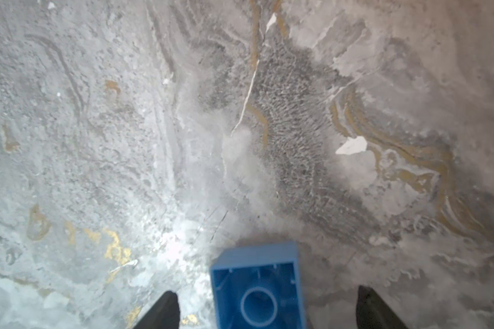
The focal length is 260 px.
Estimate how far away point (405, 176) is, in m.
0.106
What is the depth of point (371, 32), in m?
0.108
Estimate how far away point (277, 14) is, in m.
0.113
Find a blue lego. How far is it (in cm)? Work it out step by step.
Location: (254, 274)
Opposite edges: (218, 326), (304, 316)
Size in pixels = √((304 - 218)² + (326 - 316)²) = 87 px
True size ≈ 3.2 cm
Distance = focal length · true size / size in pixels = 260 · 3.2 / 87 = 9.6 cm
